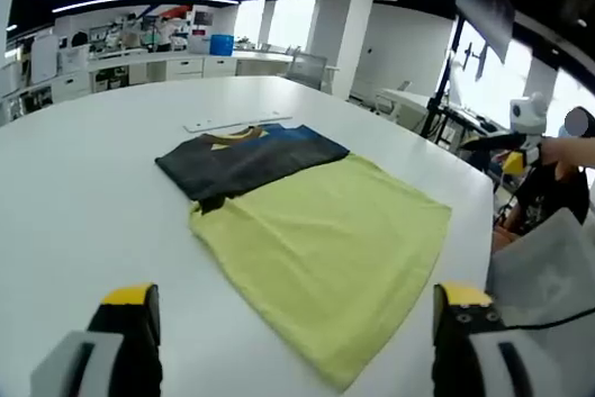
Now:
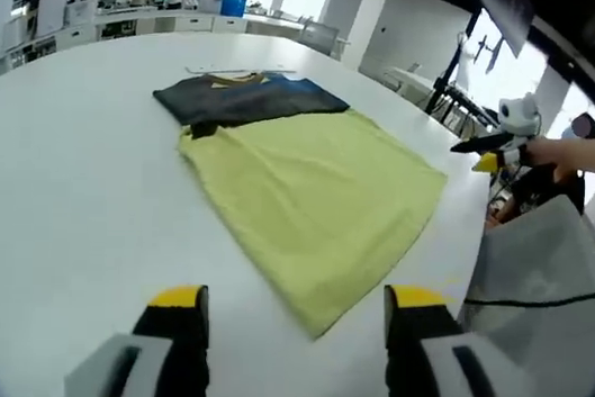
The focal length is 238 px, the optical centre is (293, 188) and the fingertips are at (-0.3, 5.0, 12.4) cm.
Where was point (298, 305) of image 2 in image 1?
[324, 370]
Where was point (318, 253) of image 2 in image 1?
[337, 318]
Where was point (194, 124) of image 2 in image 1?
[202, 199]
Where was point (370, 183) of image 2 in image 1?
[378, 236]
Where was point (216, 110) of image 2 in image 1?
[222, 180]
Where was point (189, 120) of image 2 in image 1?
[197, 195]
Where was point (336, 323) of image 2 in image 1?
[359, 375]
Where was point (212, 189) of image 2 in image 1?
[230, 270]
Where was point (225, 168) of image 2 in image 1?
[237, 243]
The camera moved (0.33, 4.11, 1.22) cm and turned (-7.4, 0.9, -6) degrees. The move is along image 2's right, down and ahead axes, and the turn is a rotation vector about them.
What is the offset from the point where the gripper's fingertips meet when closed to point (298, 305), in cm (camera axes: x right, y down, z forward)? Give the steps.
Match in image 1: (324, 370)
Lens distortion: too large to triangulate
Depth ≈ 15.2 cm
Right of the camera ≈ 0.3 cm
Down from the camera ≈ 8.2 cm
From the fingertips = (right, down, depth) - fingertips = (0.3, 8.2, 15.2) - (-0.3, 5.0, 12.4) = (0.6, 3.2, 2.8) cm
Between the fingers? no
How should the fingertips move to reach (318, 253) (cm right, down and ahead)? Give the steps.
Match in image 1: (337, 318)
Lens distortion: too large to triangulate
Depth ≈ 19.0 cm
Right of the camera ≈ 2.1 cm
Down from the camera ≈ 5.4 cm
From the fingertips = (right, down, depth) - fingertips = (2.1, 5.4, 19.0) - (-0.3, 5.0, 12.4) = (2.4, 0.4, 6.6) cm
Between the fingers? no
